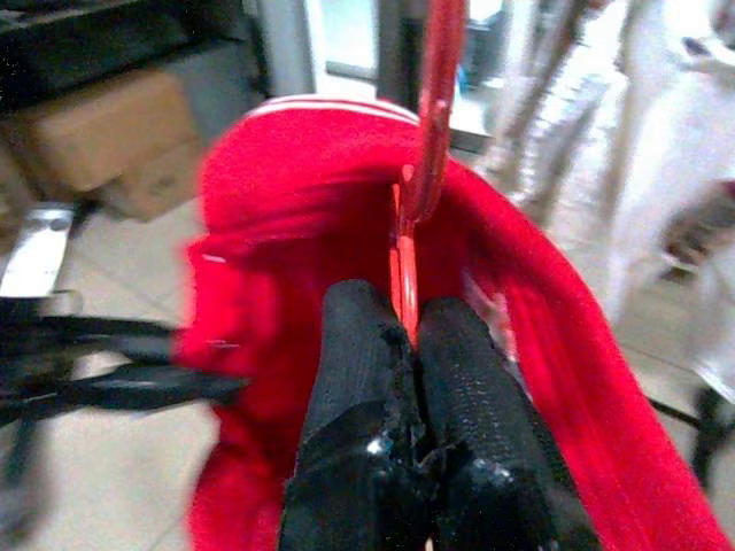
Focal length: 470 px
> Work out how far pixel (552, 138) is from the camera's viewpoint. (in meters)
0.569 m
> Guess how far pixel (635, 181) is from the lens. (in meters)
0.605 m
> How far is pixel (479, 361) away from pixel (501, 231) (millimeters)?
44 mm
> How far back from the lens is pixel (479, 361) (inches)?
2.7 in
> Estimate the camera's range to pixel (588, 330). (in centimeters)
10.5 cm
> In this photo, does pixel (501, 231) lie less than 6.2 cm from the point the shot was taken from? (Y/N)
N
